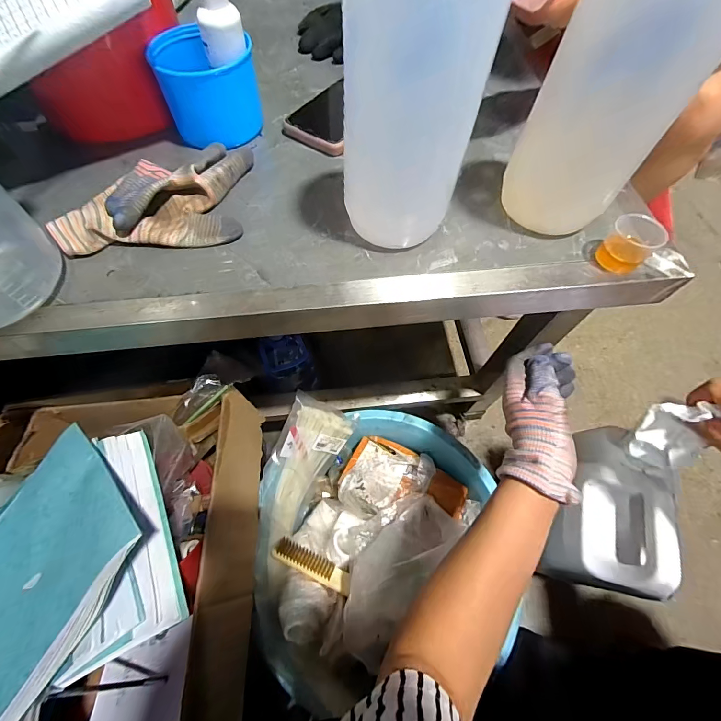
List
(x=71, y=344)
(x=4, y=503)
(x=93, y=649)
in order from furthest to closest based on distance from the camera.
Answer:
(x=4, y=503)
(x=93, y=649)
(x=71, y=344)

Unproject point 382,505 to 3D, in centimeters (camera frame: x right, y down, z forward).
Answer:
(3.0, 21.0, 54.2)

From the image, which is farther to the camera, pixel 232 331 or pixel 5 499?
pixel 5 499

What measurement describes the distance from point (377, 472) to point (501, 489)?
0.25 m

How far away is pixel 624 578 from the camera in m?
0.41

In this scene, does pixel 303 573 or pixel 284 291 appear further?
pixel 303 573

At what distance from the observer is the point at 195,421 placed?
43.9 centimetres

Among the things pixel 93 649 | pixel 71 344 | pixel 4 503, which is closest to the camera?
pixel 71 344

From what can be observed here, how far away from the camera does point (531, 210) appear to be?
1.038ft

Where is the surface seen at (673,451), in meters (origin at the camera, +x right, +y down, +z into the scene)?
(0.309, 0.089, 0.382)

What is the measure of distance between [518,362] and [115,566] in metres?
0.42

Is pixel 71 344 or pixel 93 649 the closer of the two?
pixel 71 344

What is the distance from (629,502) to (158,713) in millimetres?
559

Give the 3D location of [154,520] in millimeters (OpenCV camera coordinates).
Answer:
(-215, 166, 374)

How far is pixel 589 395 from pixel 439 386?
0.35 m

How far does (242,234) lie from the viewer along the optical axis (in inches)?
12.21

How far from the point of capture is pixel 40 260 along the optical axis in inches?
10.56

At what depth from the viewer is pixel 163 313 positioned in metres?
0.28

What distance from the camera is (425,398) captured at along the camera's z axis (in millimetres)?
607

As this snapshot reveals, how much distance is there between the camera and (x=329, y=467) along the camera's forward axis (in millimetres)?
607

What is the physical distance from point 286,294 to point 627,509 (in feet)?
1.50

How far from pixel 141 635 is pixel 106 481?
13.6 cm

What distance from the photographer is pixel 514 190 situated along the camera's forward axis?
31.9 centimetres
